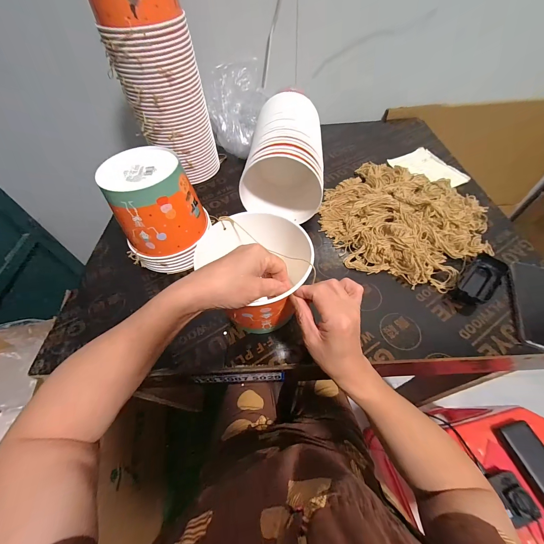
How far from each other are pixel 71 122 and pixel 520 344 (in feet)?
4.73

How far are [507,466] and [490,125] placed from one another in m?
0.78

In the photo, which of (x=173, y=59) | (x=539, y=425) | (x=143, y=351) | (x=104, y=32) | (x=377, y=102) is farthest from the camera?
(x=377, y=102)

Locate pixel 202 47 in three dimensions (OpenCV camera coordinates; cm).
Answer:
(-18.3, -59.3, 64.5)

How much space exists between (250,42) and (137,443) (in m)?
1.17

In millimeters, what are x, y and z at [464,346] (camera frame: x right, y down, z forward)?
(302, 117, 384)

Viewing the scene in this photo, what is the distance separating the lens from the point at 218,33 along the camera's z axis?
63.2cm

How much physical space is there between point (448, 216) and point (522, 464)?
583 millimetres

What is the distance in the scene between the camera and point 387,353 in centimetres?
38.1

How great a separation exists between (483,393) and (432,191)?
1.15 meters

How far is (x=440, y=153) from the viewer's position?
66.5cm

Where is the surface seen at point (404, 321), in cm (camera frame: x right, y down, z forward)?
(22.1, 8.2, 40.9)

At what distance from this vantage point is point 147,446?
29.34 inches

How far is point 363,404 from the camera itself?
0.29 m

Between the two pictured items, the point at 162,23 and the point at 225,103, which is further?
the point at 225,103

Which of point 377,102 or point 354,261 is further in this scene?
point 377,102

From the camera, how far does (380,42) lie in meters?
0.81

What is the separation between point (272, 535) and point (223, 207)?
570mm

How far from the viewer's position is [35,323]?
22.48 inches

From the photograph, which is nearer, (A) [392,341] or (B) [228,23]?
(A) [392,341]

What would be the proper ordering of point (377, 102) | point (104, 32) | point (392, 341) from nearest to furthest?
point (392, 341) < point (104, 32) < point (377, 102)

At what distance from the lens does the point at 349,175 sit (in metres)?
0.65

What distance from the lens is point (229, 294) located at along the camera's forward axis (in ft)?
0.81
